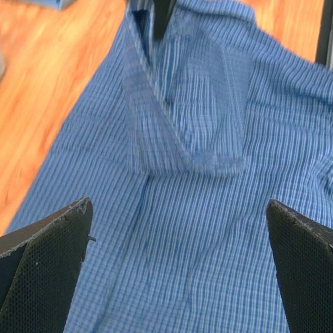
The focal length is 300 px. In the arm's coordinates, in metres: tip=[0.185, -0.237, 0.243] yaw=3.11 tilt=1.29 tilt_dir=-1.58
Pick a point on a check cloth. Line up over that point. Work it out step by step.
Check cloth: pixel (185, 208)
Going straight down, the gripper lands at: (193, 263)
Gap right in the picture ≈ -0.009 m
Gap up in the picture ≈ 0.071 m
Picture right, in the arm's axes = (cos(yaw), sin(yaw)) = (cos(3.11), sin(3.11)) = (-1.000, 0.032)
Picture up, in the arm's axes = (-sin(yaw), cos(yaw)) = (-0.032, -1.000)
Move = gap right × picture right + gap up × picture up = -0.009 × (-1.000, 0.032) + 0.071 × (-0.032, -1.000) = (0.007, -0.071) m
New position = tip + move = (0.185, -0.237) + (0.007, -0.071) = (0.192, -0.308) m
Length of the move = √(0.007² + (-0.071)²) = 0.071 m
Lined up before the move (within 0.02 m)? 0.071 ≥ 0.02, so no
